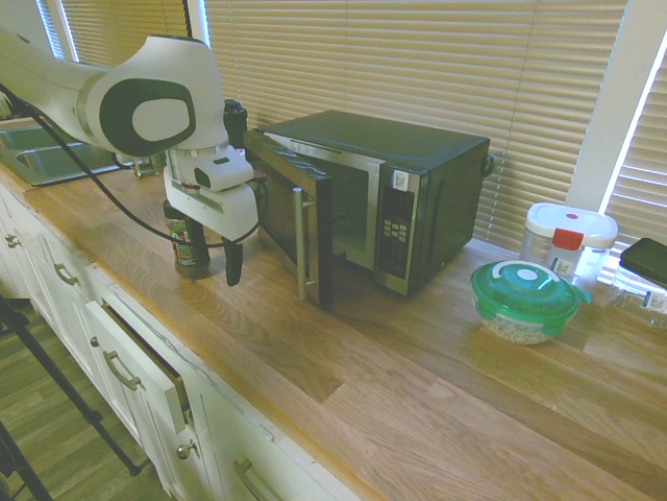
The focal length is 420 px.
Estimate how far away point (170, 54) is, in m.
0.482
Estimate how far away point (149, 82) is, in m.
0.455
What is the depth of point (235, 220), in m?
0.550
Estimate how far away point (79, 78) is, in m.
0.470
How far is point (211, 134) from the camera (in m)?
0.547
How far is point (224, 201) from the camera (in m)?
0.539
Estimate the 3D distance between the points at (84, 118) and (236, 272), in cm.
28.6
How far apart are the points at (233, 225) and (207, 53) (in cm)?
21.4
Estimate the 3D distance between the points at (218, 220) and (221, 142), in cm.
10.7
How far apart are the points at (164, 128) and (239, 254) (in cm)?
21.6
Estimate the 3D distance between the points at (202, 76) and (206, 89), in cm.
1.5
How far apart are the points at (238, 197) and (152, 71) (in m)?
0.172
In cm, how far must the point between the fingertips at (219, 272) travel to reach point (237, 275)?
5.3
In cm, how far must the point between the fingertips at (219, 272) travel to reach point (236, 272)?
5.6
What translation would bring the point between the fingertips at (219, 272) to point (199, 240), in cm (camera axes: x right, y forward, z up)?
-3.2, -0.2, 5.3
